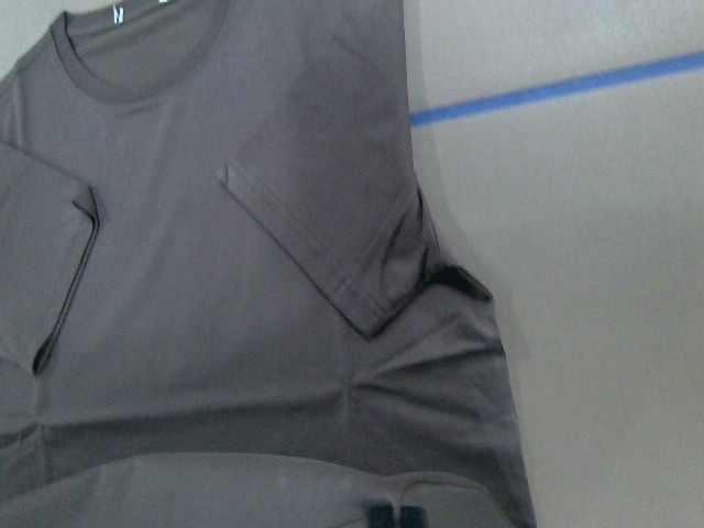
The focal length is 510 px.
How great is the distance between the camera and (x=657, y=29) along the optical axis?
0.307 meters

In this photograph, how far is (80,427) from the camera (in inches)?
16.33

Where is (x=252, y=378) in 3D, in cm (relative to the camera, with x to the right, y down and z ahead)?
(-7.3, 8.4, 36.7)

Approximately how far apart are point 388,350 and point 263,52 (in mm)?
244

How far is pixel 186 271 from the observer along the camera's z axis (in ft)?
1.299

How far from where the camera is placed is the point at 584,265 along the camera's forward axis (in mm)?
308

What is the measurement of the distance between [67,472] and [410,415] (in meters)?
0.295

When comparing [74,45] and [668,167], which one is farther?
[74,45]

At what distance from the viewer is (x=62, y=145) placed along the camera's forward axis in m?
0.453

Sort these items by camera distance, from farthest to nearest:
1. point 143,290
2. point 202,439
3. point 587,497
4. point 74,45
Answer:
1. point 74,45
2. point 143,290
3. point 202,439
4. point 587,497

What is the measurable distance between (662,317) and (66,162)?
47.6 cm

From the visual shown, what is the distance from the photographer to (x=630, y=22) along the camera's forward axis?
313 millimetres

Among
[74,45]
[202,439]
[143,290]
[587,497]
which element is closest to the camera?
[587,497]

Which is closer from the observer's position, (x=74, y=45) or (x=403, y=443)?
(x=403, y=443)

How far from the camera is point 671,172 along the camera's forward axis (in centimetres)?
29.7

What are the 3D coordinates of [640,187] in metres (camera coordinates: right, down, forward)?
(0.171, -0.044, 0.302)

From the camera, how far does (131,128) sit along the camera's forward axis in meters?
0.430

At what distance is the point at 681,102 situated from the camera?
0.299 m

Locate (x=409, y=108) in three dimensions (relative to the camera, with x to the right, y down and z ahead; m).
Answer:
(0.039, -0.106, 0.350)

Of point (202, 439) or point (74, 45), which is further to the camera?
point (74, 45)

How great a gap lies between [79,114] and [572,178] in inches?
16.01

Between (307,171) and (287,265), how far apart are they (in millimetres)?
70

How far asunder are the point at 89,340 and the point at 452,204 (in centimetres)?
31.1
